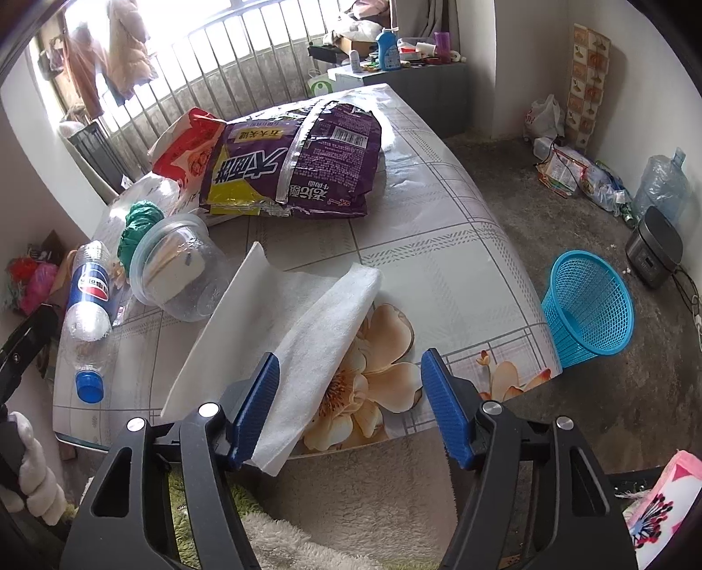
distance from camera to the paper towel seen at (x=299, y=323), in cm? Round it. Looks like 17 cm.
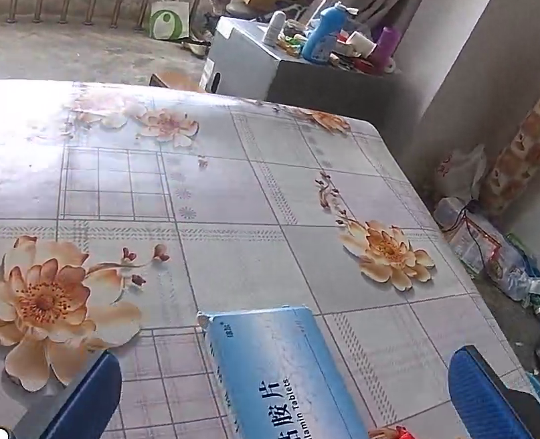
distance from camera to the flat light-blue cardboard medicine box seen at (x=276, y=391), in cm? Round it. Looks like 22 cm.
